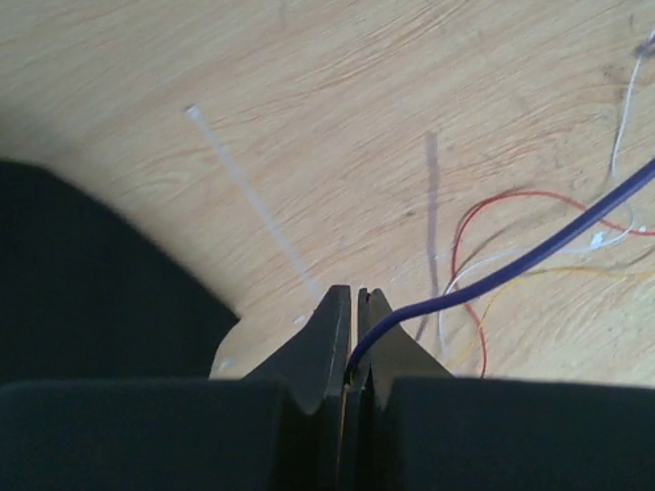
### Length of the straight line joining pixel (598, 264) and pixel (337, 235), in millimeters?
About 199 mm.

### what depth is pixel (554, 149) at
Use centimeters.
Somewhere near 38.8 cm.

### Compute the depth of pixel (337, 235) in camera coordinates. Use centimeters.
Maybe 39.9 cm.

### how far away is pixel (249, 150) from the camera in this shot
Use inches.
Maybe 16.1 in.

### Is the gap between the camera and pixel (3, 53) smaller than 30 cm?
no

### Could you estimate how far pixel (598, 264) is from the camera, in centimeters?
It's about 38.1 cm away.

